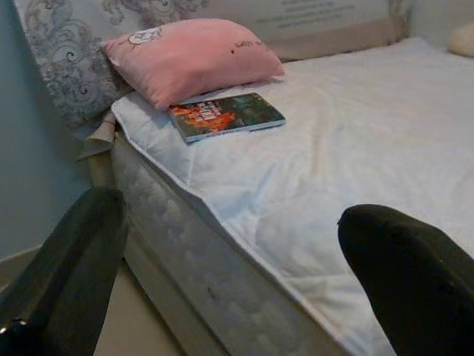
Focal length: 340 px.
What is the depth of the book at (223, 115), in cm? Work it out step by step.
Physical size: about 20.1 cm
Endpoints: (175, 125), (273, 106)
Size in the image = sqrt((273 - 175)^2 + (125 - 106)^2) = 100 px
Distance from the camera = focal length * physical size / size in the image = 340 * 20.1 / 100 = 68.3 cm
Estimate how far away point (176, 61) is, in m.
0.713
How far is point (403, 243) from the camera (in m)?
0.076
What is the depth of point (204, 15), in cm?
94.1
